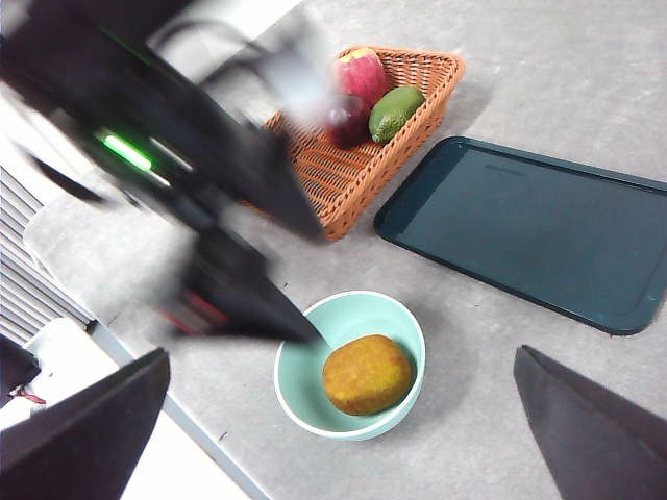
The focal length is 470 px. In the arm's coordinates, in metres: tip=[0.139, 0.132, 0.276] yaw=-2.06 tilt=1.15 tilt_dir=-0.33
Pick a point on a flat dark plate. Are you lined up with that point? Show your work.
Flat dark plate: at (532, 229)
Where the gripper would land if lowered straight down: below the picture
Error right in the picture ~ 0.100 m
Error up in the picture ~ 0.256 m
Picture right, in the arm's axes = (cos(yaw), sin(yaw)) = (cos(-2.06), sin(-2.06)) = (-0.470, -0.883)
Picture up, in the arm's axes = (-sin(yaw), cos(yaw)) = (0.883, -0.470)
Move = error right * picture right + error up * picture up = 0.100 * (-0.470, -0.883) + 0.256 * (0.883, -0.470) = (0.179, -0.209) m
Goal = tip + move = (0.139, 0.132) + (0.179, -0.209) = (0.318, -0.077) m
Length of the move = sqrt(0.179**2 + (-0.209)**2) = 0.275 m
Lined up (within 0.02 m)? 0.275 >= 0.02, so no
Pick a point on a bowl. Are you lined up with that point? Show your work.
Bowl: at (353, 309)
Where the gripper would land if lowered straight down: below the picture
Error right in the picture ~ -0.068 m
Error up in the picture ~ 0.183 m
Picture right, in the arm's axes = (cos(yaw), sin(yaw)) = (cos(-2.06), sin(-2.06)) = (-0.470, -0.883)
Picture up, in the arm's axes = (-sin(yaw), cos(yaw)) = (0.883, -0.470)
Move = error right * picture right + error up * picture up = -0.068 * (-0.470, -0.883) + 0.183 * (0.883, -0.470) = (0.194, -0.026) m
Goal = tip + move = (0.139, 0.132) + (0.194, -0.026) = (0.333, 0.106) m
Length of the move = sqrt(0.194**2 + (-0.026)**2) = 0.196 m
Lined up (within 0.02 m)? 0.196 >= 0.02, so no
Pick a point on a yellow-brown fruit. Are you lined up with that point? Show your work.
Yellow-brown fruit: at (367, 374)
Where the gripper would land if lowered straight down: below the picture
Error right in the picture ~ -0.054 m
Error up in the picture ~ 0.112 m
Picture right, in the arm's axes = (cos(yaw), sin(yaw)) = (cos(-2.06), sin(-2.06)) = (-0.470, -0.883)
Picture up, in the arm's axes = (-sin(yaw), cos(yaw)) = (0.883, -0.470)
Move = error right * picture right + error up * picture up = -0.054 * (-0.470, -0.883) + 0.112 * (0.883, -0.470) = (0.124, -0.005) m
Goal = tip + move = (0.139, 0.132) + (0.124, -0.005) = (0.263, 0.127) m
Length of the move = sqrt(0.124**2 + (-0.005)**2) = 0.124 m
Lined up (within 0.02 m)? 0.124 >= 0.02, so no
